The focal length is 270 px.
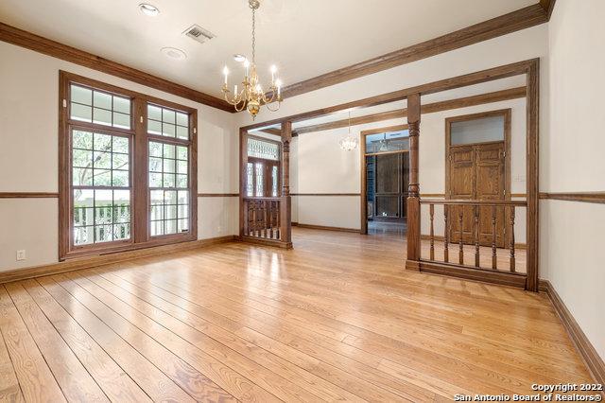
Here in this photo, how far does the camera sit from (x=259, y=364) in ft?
4.93

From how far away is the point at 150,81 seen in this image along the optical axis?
430cm

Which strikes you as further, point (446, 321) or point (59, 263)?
point (59, 263)

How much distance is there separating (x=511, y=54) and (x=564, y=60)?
845mm

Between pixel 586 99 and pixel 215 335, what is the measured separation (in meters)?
2.84

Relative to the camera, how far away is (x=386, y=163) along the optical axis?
29.7 ft

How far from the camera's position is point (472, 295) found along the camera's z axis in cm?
256

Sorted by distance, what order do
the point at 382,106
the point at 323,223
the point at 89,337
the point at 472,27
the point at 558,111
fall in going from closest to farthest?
the point at 89,337
the point at 558,111
the point at 472,27
the point at 382,106
the point at 323,223

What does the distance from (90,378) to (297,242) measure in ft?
13.6

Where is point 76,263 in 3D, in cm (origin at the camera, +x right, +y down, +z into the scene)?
(-299, 82, 353)

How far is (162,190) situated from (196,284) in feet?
7.71

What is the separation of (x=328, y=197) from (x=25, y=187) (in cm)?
565

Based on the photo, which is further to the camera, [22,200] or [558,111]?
[22,200]

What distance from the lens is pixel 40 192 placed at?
325 cm

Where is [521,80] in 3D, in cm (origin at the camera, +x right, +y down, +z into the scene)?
(356, -196, 435)

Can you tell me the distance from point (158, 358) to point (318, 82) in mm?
4099

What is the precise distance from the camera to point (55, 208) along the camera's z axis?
3375mm

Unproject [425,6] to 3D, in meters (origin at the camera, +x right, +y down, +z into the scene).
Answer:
(1.24, -1.96, 2.69)

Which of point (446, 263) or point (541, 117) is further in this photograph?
point (446, 263)

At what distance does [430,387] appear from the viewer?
132 centimetres

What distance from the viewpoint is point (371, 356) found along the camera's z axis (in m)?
1.58

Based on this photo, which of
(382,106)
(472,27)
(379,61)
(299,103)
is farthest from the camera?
(382,106)

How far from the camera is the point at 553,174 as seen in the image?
2.43m
